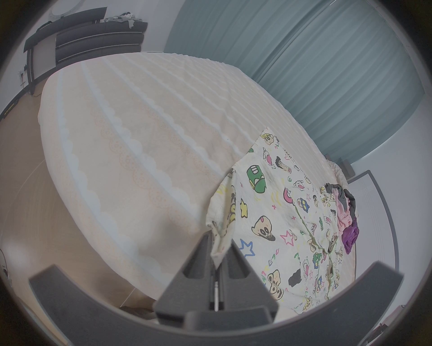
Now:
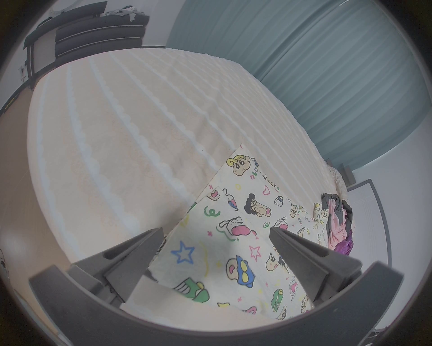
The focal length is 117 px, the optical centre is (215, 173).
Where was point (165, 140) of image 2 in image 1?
[197, 129]
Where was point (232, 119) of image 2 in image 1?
[243, 116]
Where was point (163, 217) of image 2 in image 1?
[208, 190]
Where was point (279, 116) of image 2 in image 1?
[279, 114]
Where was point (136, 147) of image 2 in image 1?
[174, 133]
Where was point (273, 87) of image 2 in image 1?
[271, 88]
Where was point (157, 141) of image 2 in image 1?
[190, 129]
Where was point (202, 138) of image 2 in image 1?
[225, 129]
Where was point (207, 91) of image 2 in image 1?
[218, 91]
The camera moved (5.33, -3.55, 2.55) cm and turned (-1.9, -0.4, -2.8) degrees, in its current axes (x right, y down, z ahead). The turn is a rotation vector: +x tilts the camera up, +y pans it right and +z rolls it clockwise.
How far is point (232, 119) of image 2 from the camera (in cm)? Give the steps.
Same point in image 1: (243, 116)
Lens distortion: too large to triangulate
Estimated depth ≈ 30.7 cm
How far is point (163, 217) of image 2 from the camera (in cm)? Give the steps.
Same point in image 1: (208, 190)
Lens distortion: too large to triangulate
Estimated depth ≈ 13.1 cm
